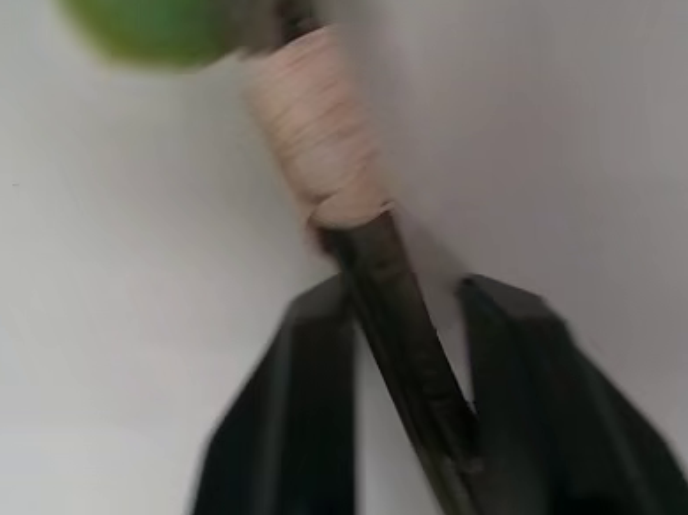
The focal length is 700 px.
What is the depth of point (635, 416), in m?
0.073
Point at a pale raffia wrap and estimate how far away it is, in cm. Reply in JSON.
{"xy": [308, 112], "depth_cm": 9.0}
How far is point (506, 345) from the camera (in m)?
0.082
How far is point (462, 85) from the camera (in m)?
0.106
